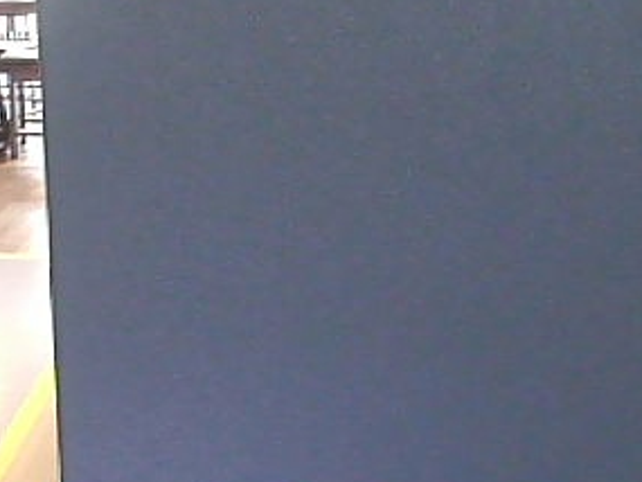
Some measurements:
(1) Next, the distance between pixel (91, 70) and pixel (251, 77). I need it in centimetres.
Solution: 7.1 cm
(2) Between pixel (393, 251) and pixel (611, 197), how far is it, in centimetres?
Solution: 9.8 cm
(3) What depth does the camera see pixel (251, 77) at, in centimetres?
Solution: 49.6 cm
